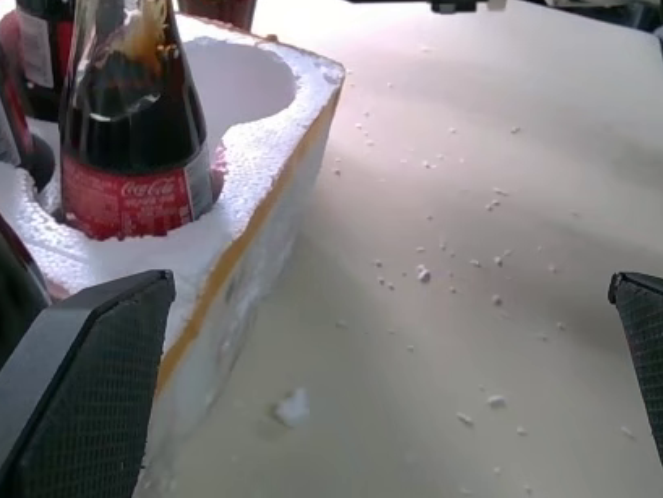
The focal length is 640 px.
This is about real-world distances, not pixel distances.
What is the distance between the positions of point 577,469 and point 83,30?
0.256 m

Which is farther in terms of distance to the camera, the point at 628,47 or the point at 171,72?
the point at 628,47

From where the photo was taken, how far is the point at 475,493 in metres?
0.257

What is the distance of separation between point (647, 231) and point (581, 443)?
0.597ft

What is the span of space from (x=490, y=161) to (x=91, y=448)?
40.1cm

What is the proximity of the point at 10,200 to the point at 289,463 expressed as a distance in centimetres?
14.2

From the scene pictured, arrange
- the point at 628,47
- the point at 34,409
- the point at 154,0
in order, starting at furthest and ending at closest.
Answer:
1. the point at 628,47
2. the point at 154,0
3. the point at 34,409

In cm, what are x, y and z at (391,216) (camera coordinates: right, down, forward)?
(3.5, -1.9, 37.7)

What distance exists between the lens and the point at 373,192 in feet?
1.281

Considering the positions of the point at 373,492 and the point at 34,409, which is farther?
the point at 373,492

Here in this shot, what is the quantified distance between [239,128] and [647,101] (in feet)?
1.445

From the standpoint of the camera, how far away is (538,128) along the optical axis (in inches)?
19.12

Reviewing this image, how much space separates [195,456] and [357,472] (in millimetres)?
64

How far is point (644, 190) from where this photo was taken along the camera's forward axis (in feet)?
1.450

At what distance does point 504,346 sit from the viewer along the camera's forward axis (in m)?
0.318

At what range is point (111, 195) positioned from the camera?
216 millimetres

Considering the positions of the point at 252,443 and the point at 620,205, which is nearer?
the point at 252,443

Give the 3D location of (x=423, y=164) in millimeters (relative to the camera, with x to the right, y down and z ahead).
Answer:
(61, -56, 422)

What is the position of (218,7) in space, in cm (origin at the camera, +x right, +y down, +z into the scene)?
(-7.5, -15.9, 41.8)

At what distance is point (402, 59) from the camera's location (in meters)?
0.532

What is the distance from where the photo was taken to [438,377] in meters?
0.297

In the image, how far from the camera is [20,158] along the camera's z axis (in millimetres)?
251

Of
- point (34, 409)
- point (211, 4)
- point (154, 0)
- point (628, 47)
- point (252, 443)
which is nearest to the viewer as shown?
point (34, 409)
